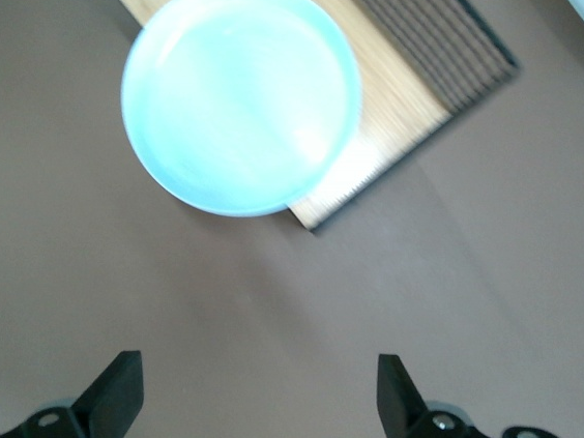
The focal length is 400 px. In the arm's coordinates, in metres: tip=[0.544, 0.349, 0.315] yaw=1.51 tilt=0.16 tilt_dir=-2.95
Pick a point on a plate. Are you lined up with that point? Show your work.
Plate: at (242, 84)
Going straight down, the gripper lands at: (289, 276)
Error right in the image ~ -0.032 m
Error up in the image ~ 0.174 m
Image right, in the arm's axes = (cos(yaw), sin(yaw)) = (cos(1.51), sin(1.51)) = (0.061, 0.998)
Image up, in the arm's axes = (-sin(yaw), cos(yaw)) = (-0.998, 0.061)
Move = error right * image right + error up * image up = -0.032 * (0.061, 0.998) + 0.174 * (-0.998, 0.061) = (-0.176, -0.021) m
Goal = tip + move = (0.544, 0.349) + (-0.176, -0.021) = (0.368, 0.328) m
Distance to move = sqrt((-0.176)**2 + (-0.021)**2) = 0.177 m
Lined up (within 0.02 m)? 0.177 >= 0.02, so no
